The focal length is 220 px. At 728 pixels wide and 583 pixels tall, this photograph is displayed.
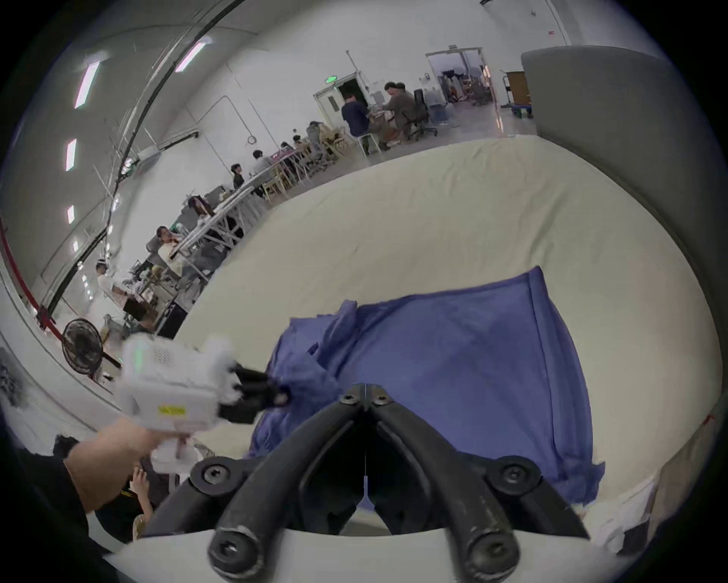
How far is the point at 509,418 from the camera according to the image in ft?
0.671

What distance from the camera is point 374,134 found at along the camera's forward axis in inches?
128.72

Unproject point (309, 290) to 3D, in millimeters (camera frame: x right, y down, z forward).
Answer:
(-145, -5, 563)

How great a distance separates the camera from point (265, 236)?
1.072 m

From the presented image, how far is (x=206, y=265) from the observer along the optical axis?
2.178 meters

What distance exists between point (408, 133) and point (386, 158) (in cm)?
103.2

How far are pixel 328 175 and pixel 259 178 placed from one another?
6.349 ft

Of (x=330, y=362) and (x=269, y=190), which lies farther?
(x=269, y=190)

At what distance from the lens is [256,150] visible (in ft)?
12.850

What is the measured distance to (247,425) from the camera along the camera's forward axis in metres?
0.350

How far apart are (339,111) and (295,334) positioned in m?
7.145

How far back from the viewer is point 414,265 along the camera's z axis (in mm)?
462

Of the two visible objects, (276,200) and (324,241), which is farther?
(276,200)

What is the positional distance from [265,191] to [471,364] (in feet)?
18.547

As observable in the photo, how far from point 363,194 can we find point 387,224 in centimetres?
33.8

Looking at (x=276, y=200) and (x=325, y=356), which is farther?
(x=276, y=200)

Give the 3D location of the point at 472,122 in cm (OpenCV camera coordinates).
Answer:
(231.7, -360.4, 327.9)

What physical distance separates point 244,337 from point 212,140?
30.779ft

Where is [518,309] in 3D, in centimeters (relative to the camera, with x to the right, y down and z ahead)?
(24.8, 2.8, 29.0)

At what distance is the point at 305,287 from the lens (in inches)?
22.78

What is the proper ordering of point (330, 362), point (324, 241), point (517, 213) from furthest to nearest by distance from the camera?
1. point (324, 241)
2. point (517, 213)
3. point (330, 362)

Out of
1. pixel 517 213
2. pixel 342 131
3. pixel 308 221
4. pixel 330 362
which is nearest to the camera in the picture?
pixel 330 362

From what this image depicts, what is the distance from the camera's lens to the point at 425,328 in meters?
0.349
